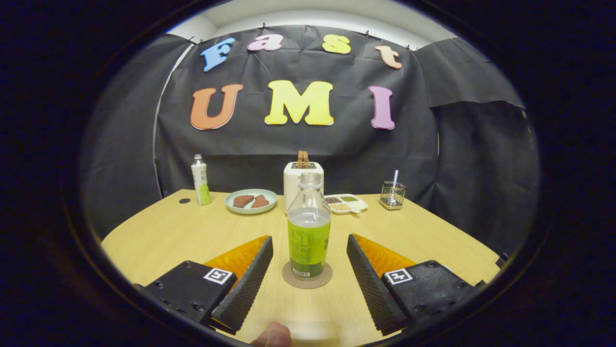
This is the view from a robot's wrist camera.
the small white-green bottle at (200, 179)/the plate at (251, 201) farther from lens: The plate.
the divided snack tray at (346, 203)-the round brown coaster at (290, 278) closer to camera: The round brown coaster.
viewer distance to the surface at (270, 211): 19 inches.
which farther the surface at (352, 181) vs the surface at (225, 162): The surface at (352, 181).
